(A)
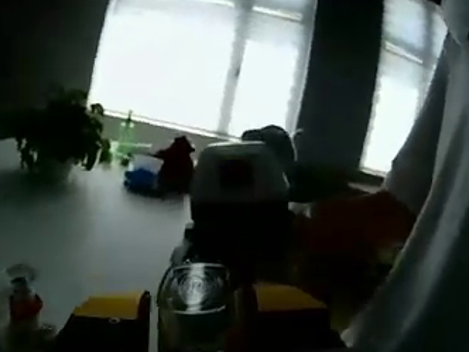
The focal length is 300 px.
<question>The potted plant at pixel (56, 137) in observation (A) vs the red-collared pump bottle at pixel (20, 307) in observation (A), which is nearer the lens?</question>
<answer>red-collared pump bottle</answer>
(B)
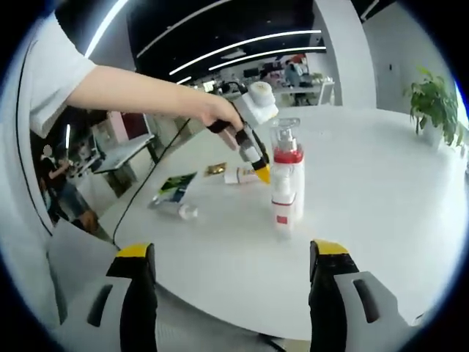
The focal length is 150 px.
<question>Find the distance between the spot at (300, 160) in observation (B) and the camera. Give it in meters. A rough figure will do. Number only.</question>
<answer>0.2</answer>
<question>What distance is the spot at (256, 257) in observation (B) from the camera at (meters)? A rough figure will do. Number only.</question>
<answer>0.2</answer>
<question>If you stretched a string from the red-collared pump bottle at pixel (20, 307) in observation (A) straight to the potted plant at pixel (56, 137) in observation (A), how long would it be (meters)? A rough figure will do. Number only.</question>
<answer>0.8</answer>
